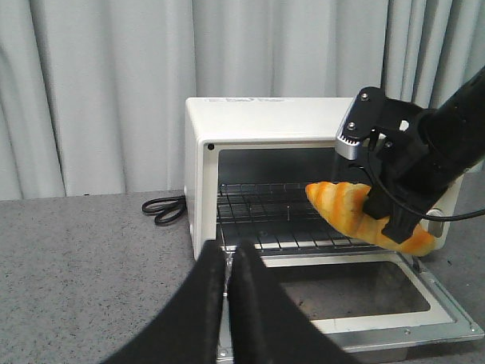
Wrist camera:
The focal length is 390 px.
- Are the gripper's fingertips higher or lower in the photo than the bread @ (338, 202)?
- Lower
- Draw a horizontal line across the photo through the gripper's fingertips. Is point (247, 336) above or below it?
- Below
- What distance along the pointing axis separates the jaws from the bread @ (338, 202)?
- 315 millimetres
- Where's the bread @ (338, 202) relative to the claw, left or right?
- Right
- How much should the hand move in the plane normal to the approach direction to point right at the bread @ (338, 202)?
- 132 millimetres to the right and 141 millimetres down
